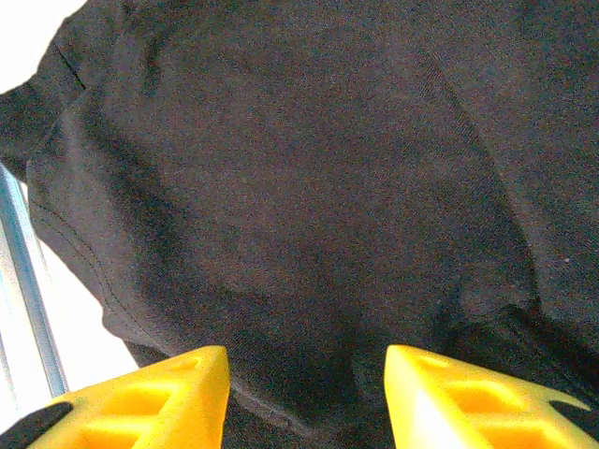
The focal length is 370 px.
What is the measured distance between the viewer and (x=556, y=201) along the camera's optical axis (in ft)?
0.335

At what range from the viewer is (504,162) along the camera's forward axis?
0.110 metres

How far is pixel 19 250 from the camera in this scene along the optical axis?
209 mm

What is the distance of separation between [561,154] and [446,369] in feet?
0.237

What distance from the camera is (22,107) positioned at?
0.674 feet

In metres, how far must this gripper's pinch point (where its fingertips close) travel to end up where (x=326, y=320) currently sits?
0.029

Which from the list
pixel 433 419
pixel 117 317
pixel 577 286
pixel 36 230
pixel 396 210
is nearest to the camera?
pixel 433 419

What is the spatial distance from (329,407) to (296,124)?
101 mm

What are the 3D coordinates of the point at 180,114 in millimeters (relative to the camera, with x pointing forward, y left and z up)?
(163, 54, 51)

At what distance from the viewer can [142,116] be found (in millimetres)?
170

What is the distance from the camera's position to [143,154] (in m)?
0.163

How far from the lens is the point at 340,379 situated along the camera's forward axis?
0.387 feet

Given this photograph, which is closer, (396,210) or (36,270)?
(396,210)

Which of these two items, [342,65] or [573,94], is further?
[342,65]

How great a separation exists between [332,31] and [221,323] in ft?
0.389

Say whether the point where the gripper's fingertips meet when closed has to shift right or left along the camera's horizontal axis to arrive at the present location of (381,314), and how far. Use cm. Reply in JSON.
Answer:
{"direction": "right", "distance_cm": 2.4}

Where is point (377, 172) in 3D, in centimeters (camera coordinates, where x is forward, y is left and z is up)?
(12.6, -2.6, 1.9)

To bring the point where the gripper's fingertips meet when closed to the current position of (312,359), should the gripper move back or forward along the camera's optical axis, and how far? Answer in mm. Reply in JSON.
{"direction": "forward", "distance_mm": 27}

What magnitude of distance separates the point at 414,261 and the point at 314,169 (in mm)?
49

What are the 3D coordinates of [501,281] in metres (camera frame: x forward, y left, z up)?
(0.105, -0.058, -0.015)

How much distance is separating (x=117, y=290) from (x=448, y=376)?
0.124 meters

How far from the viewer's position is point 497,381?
70 mm

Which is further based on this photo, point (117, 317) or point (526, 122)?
point (117, 317)

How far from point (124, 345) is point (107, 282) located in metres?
0.038

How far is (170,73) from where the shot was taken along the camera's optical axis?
17.0cm

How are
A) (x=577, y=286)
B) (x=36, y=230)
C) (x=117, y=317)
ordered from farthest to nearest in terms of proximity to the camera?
(x=36, y=230) > (x=117, y=317) > (x=577, y=286)

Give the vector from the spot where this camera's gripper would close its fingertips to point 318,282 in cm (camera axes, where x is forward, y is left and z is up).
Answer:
(3.2, -0.5, 1.6)
